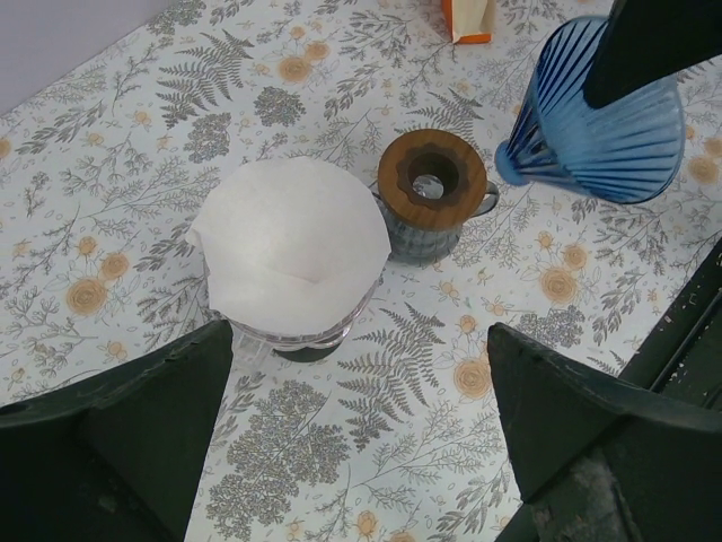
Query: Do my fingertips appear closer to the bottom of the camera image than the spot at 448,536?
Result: no
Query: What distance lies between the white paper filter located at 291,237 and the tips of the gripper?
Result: 12.4 centimetres
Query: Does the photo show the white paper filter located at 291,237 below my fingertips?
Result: no
